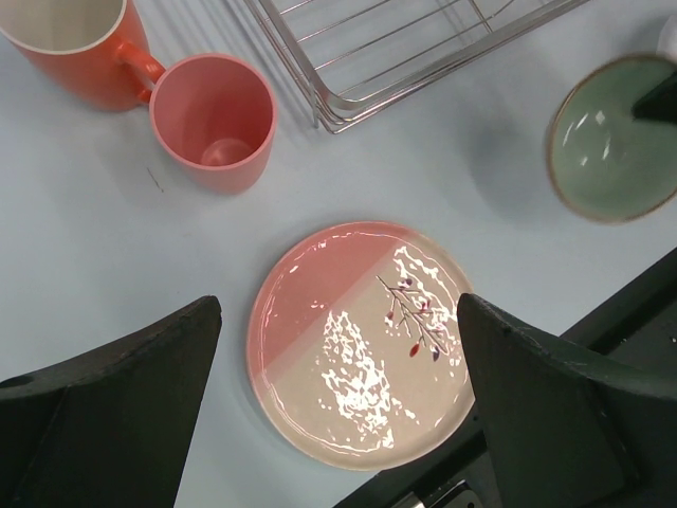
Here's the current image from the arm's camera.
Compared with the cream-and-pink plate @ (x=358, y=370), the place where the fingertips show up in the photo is higher.
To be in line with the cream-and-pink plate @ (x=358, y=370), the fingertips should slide 16 mm right.
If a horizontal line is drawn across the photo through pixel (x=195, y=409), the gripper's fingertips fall above it.
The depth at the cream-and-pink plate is 349 mm.
